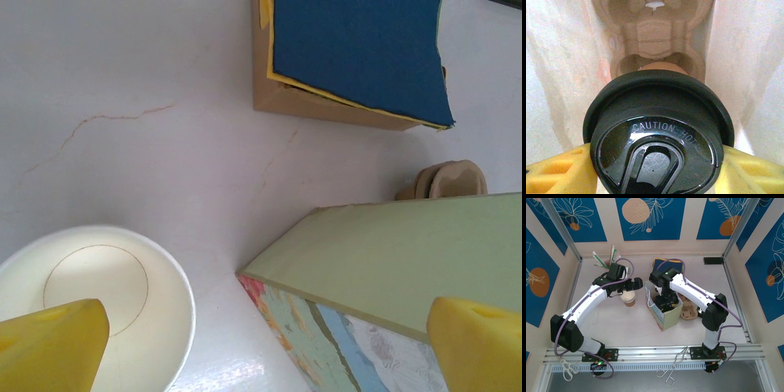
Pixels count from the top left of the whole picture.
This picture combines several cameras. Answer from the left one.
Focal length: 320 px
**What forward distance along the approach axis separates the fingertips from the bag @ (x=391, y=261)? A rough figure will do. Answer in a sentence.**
Depth-wise, along the approach, the bag @ (x=391, y=261) lies in front of the fingers by 6 cm.

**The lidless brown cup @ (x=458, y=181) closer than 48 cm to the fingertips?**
Yes.

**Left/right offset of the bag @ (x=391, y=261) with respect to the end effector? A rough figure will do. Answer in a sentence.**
The horizontal offset in the image from the tool tip to the bag @ (x=391, y=261) is 6 cm right.

